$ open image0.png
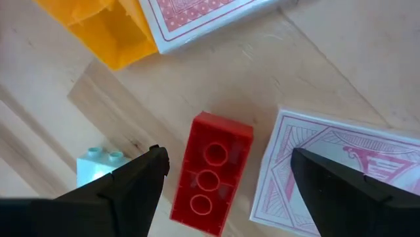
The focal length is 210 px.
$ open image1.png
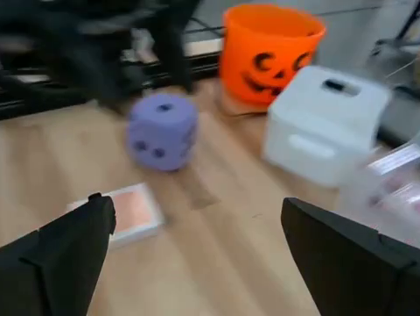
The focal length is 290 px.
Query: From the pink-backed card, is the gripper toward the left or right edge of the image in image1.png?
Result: right
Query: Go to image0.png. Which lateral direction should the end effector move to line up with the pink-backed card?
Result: right
